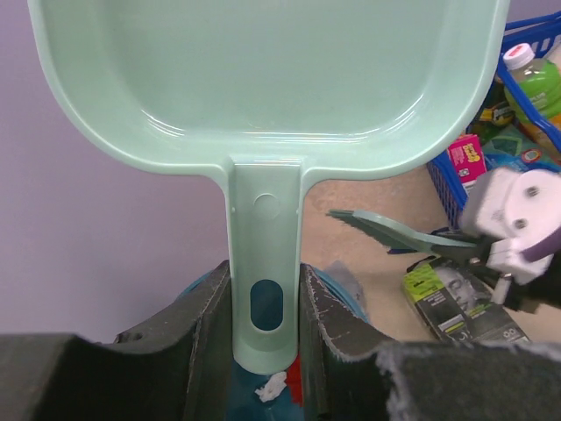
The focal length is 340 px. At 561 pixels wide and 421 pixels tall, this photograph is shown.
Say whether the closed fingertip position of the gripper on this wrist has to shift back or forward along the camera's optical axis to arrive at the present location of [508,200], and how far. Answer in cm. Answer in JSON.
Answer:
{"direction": "forward", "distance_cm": 4.3}

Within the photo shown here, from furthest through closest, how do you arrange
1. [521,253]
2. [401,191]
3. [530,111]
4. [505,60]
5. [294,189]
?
[401,191] → [505,60] → [530,111] → [521,253] → [294,189]

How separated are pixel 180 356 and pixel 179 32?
11.3 centimetres

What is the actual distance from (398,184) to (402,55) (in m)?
0.582

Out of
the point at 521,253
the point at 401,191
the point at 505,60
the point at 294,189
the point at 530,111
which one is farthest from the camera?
the point at 401,191

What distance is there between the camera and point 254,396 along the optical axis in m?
0.542

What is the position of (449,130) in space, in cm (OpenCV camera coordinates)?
(5.1, -2.6, 10.7)

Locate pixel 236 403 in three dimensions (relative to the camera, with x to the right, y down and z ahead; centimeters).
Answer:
(-7.6, 28.9, 51.5)

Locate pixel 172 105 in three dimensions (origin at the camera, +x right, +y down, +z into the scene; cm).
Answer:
(-4.5, -4.3, 13.6)

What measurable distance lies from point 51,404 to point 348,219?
403mm

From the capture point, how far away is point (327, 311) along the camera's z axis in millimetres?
91

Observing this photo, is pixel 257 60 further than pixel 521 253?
No

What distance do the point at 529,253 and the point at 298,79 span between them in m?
0.156

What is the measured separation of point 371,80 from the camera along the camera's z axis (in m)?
0.127

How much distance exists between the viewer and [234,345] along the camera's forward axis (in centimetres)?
13.3

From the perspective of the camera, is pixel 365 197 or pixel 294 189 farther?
pixel 365 197

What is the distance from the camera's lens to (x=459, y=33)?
11.0cm

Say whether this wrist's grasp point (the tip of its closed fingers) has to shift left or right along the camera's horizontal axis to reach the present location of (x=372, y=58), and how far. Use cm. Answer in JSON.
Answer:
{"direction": "right", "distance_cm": 3.9}

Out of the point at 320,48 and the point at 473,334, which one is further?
the point at 473,334

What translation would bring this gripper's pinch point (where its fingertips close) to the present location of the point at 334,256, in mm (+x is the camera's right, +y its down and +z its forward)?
(99, 57, 494)

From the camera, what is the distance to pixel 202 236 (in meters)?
0.539

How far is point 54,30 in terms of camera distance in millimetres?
105

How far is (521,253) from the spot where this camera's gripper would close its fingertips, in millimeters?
141

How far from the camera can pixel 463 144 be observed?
1.538 ft

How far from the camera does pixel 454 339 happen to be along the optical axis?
469 mm

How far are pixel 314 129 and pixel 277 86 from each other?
0.022 meters

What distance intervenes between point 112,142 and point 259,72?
5.8 cm
